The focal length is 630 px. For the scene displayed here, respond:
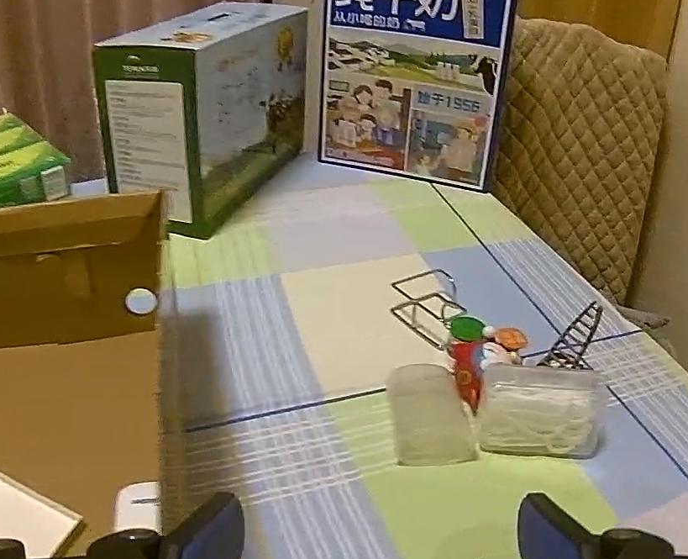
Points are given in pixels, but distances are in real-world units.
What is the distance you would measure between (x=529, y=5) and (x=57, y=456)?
2.698ft

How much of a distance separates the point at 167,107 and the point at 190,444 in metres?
0.329

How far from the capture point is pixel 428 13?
67.4 cm

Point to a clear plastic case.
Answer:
[431, 414]

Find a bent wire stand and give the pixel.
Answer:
(425,301)

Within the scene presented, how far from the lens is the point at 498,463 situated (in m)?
0.408

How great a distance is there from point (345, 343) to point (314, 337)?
0.027 metres

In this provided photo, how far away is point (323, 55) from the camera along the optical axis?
0.744 metres

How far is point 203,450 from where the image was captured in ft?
1.343

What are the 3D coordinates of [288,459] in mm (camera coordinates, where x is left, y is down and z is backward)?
(38, 119, -406)

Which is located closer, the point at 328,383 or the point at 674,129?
the point at 328,383

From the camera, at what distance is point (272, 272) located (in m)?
0.596

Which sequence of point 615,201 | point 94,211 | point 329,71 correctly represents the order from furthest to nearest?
point 615,201 → point 329,71 → point 94,211

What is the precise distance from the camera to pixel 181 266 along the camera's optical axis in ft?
1.980

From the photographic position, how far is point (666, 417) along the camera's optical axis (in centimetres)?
44.5

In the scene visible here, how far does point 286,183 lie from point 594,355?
42.3 cm

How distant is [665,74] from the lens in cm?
90.9

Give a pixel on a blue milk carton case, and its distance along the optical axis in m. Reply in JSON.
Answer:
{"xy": [421, 70], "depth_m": 0.712}

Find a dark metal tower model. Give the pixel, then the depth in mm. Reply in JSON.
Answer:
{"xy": [576, 343], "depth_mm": 524}

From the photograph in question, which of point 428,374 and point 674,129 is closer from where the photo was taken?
point 428,374

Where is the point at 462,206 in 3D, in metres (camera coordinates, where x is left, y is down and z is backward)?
(-0.139, -0.088, -0.735)

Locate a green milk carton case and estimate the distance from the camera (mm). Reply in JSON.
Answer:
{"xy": [207, 112], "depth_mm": 584}
